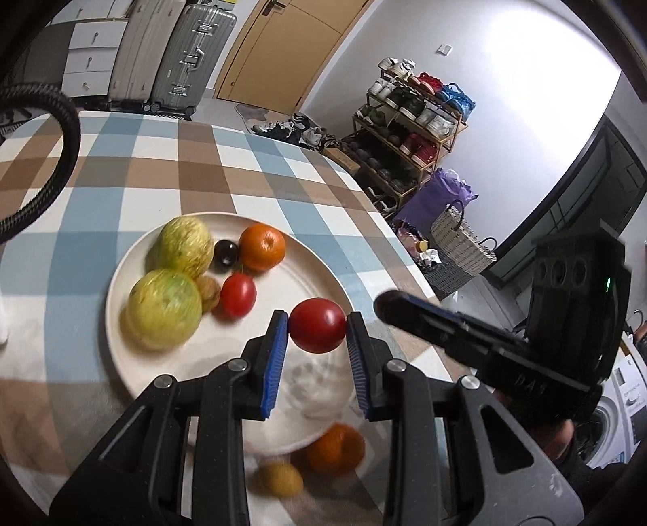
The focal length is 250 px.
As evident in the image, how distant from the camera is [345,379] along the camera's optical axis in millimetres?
214

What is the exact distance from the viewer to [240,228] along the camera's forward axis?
25.9 cm

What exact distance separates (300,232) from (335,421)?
24.5cm

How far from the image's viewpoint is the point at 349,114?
216.8cm

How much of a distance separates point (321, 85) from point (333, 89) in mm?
219

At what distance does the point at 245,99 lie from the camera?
6.949 ft

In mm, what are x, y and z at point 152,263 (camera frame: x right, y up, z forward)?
(-142, -7, 182)

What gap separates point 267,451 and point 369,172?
1.873m

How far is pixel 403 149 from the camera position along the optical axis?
1.583 m

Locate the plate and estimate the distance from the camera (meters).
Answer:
(121, 355), 0.119 meters

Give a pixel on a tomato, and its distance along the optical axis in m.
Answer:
[318, 330], 0.131 m

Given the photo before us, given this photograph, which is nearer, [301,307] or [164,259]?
[301,307]

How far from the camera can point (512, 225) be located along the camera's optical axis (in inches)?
54.60

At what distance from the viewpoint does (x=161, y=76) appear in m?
1.033

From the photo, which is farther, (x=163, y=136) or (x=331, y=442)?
(x=163, y=136)

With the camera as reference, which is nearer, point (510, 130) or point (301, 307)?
point (301, 307)

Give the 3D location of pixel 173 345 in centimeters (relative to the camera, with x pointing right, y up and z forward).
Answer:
(-9.5, -6.0, 13.8)

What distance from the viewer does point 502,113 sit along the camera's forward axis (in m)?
1.247

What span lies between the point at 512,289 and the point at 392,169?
2.606 meters
